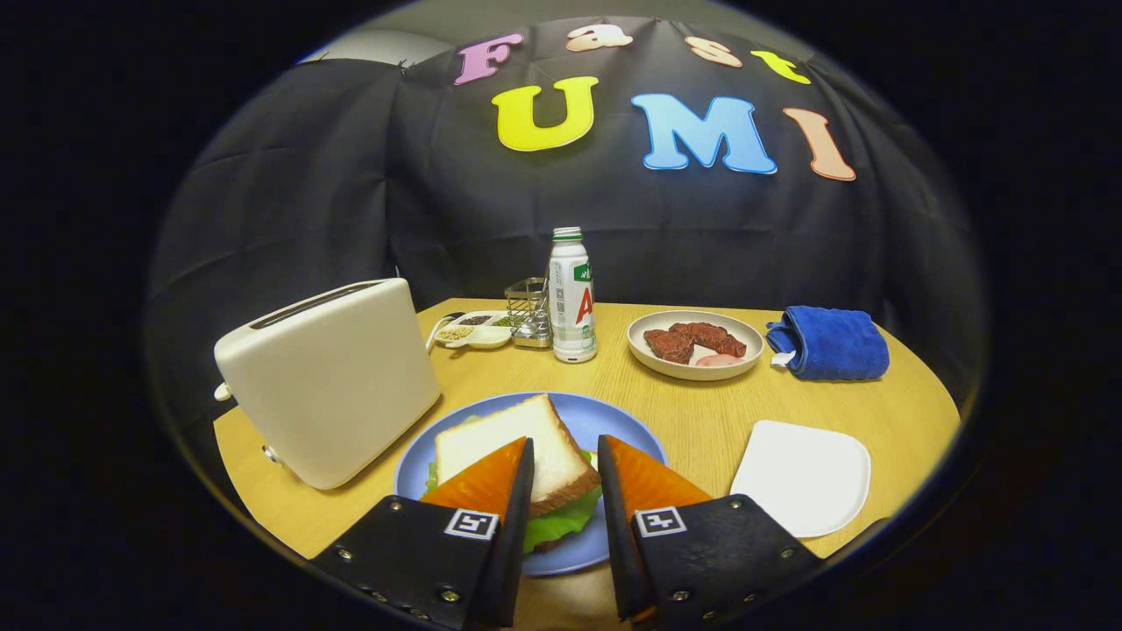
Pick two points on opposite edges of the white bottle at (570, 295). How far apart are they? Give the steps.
True size: about 6.1 cm
Edge pixels: (547, 297), (592, 294)
Apparent size = sqrt((592 - 547)^2 + (297 - 294)^2) = 45 px
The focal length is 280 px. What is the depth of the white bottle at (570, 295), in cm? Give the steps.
Depth = focal length * true size / apparent size = 280 * 6.1 / 45 = 38.0 cm
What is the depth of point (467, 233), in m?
0.751
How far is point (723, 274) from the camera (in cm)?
64.0
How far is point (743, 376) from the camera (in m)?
0.330
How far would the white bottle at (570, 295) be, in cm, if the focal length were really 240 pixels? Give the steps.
Depth = focal length * true size / apparent size = 240 * 6.1 / 45 = 32.5 cm
